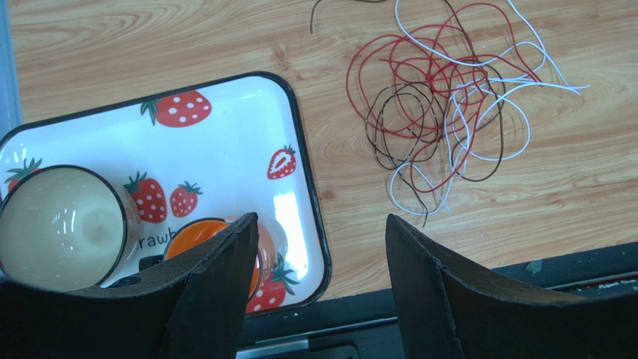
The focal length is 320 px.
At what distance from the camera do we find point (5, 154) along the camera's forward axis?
14.71 inches

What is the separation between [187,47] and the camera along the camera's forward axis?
15.21 inches

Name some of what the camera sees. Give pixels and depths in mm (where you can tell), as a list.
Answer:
- strawberry tray (225, 119): 375 mm
- orange cup (202, 234)
- pale bowl (64, 225): 348 mm

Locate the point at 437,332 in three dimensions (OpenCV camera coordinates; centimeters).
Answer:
(2.9, 3.8, 8.1)

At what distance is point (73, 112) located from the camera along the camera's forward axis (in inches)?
15.22

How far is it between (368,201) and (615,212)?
27.6 centimetres

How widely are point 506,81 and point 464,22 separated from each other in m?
0.085

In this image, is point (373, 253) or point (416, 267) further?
point (373, 253)

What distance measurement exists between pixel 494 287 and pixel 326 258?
0.954 feet

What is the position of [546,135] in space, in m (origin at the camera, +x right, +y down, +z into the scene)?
(0.254, -0.053, 0.365)

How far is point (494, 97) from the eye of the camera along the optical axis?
0.369 metres

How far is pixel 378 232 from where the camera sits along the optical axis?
1.200ft

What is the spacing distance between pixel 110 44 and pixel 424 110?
38.7 centimetres

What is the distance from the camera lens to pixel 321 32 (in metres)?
0.382

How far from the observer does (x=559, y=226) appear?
359mm

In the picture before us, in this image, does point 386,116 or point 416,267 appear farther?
point 386,116

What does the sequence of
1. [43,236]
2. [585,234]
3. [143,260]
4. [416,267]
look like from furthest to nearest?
1. [585,234]
2. [43,236]
3. [143,260]
4. [416,267]

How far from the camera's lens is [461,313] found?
0.067m
